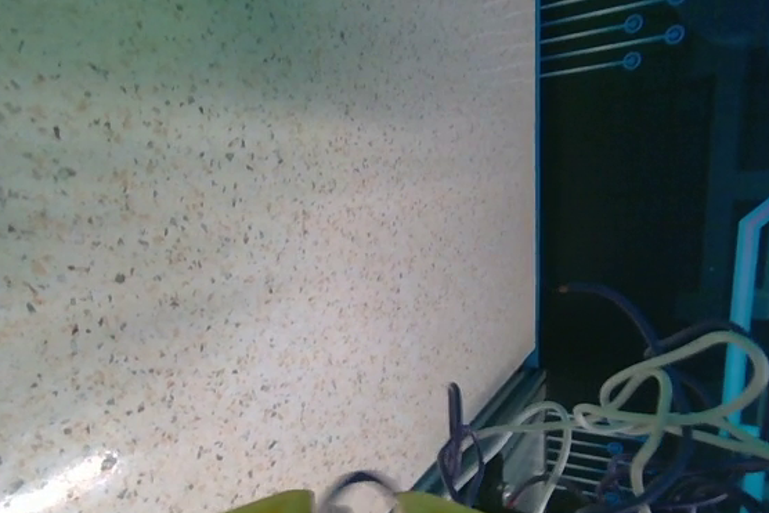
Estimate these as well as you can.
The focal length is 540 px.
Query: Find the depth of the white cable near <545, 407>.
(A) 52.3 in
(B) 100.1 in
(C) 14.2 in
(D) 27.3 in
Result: (D) 27.3 in
